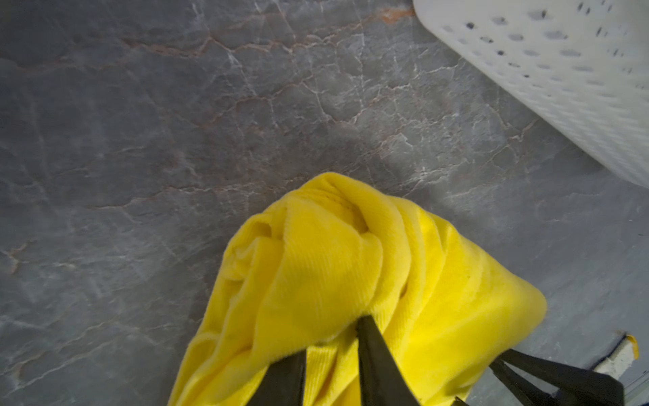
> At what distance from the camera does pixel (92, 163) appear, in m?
It's 0.092 m away.
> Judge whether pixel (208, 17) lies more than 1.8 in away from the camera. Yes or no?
Yes.
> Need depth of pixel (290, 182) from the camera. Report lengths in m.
Maybe 0.120 m.
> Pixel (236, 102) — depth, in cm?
Somewhere near 10.3 cm.
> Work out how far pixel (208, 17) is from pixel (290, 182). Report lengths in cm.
Roughly 7.3 cm.
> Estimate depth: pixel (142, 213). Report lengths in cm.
10.3 cm or so.
